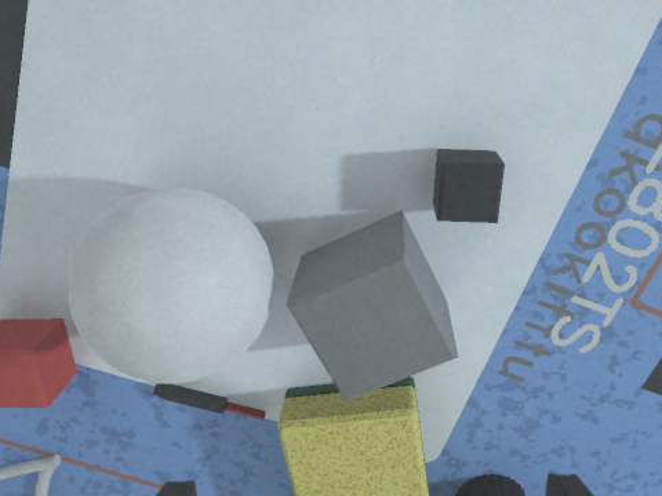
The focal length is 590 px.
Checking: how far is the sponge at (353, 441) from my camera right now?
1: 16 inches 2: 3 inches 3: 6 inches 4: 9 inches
4
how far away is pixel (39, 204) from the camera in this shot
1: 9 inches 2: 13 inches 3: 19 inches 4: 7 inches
1
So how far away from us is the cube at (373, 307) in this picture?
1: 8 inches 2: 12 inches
1
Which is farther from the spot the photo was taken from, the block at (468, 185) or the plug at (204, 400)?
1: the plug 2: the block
1
